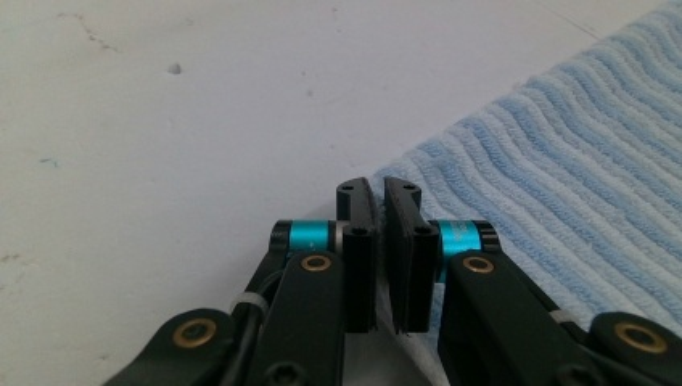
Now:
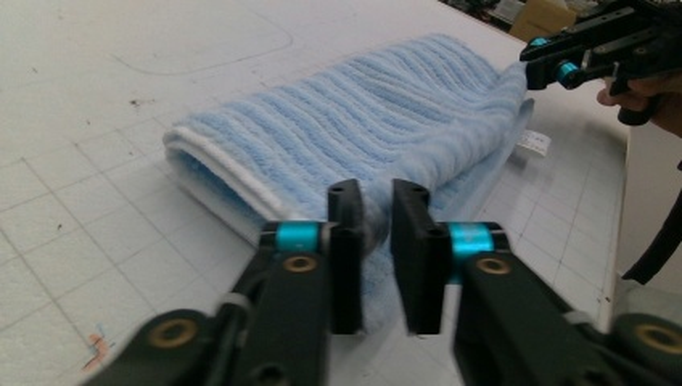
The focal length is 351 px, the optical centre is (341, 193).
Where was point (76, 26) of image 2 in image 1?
[331, 109]
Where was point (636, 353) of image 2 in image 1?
on the gripper
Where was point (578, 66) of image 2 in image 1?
out of view
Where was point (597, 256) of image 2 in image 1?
out of view
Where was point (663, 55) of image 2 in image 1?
out of view
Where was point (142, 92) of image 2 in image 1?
hidden
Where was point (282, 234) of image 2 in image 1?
on the gripper
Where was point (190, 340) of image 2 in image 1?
on the gripper
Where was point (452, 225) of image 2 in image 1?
on the gripper
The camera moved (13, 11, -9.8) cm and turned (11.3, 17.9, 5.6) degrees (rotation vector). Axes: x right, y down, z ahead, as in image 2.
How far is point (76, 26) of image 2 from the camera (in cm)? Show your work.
Match in image 1: (331, 109)
Lens distortion: small
Corrected for the turn = (331, 109) rotated by (-11.3, -17.9, -5.6) degrees = (213, 184)
Shift in y = 184 − 26 = 158 px
Pixels from centre = 184 − 193 = -9 px
Depth = (focal length × move down − pixels from centre × move ahead) ÷ shift = (351 × 11 − (-9) × (-9.8)) ÷ 158 = (3861 − 88.2) ÷ 158 = 3772.8 ÷ 158 = 23.9 cm
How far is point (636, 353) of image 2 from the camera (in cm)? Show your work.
Match in image 1: it moves with the camera, so can't triangulate
Depth by eye ≈ 5.0 cm
